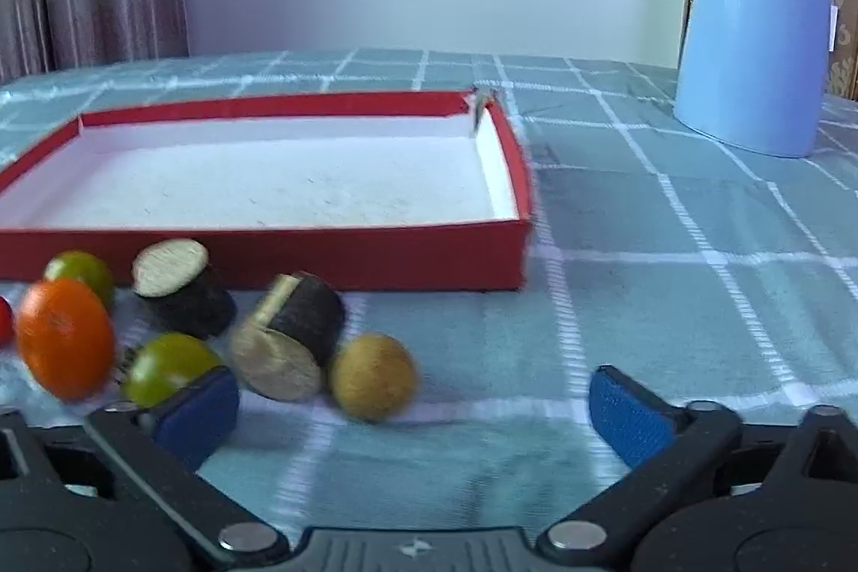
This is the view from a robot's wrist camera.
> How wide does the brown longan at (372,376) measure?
about 28 millimetres
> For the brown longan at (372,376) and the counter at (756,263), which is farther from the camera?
the counter
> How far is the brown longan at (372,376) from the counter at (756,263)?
about 218 millimetres
